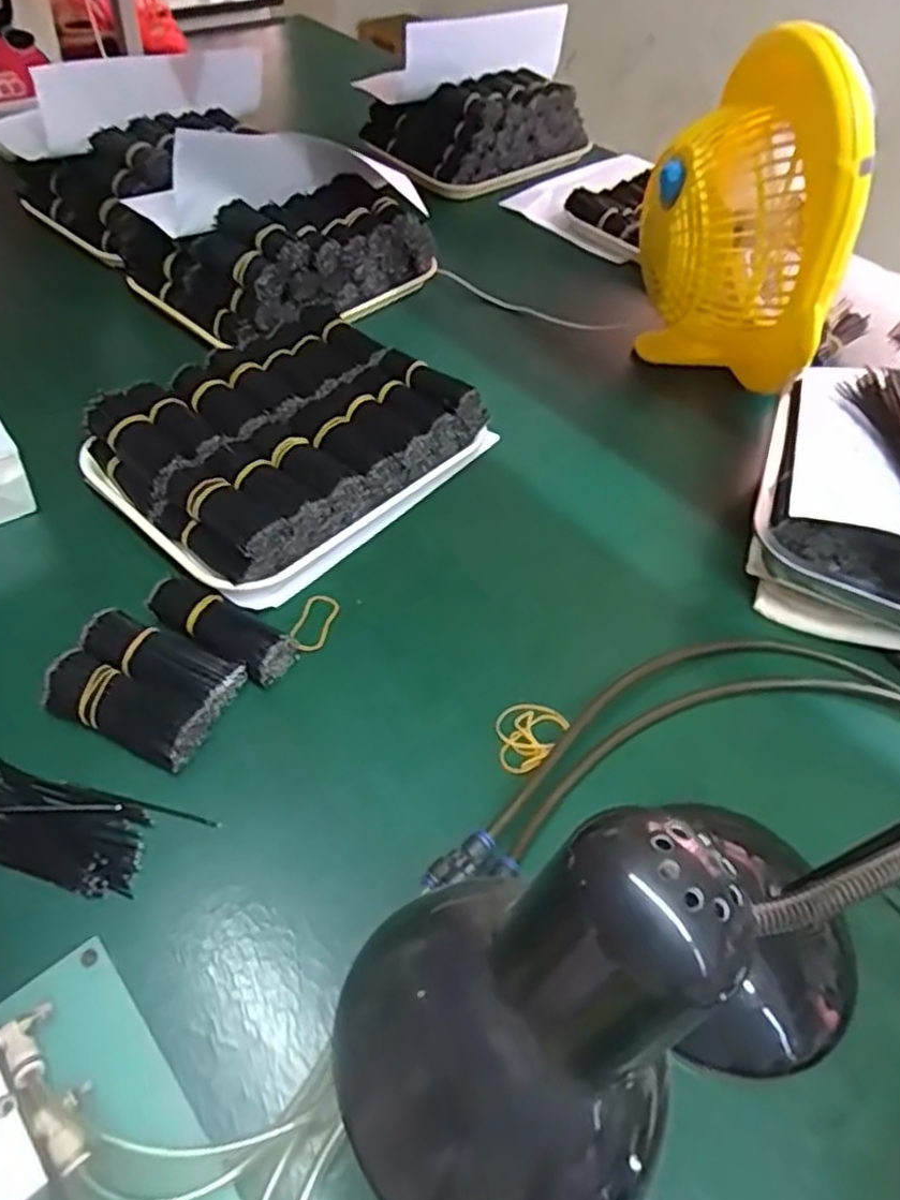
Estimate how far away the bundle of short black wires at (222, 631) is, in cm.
51.0
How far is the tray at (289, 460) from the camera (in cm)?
62.8
